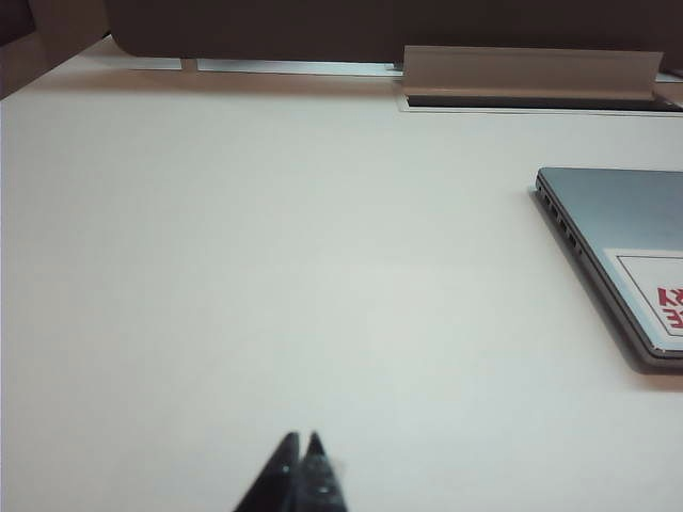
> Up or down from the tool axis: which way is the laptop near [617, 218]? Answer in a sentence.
In the end effector's frame, pointing straight at the laptop near [617, 218] requires the gripper to move down.
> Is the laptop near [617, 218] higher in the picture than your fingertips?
Yes.
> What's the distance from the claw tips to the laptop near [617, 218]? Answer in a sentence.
The laptop near [617, 218] sits 36.2 centimeters from the gripper's fingertips.
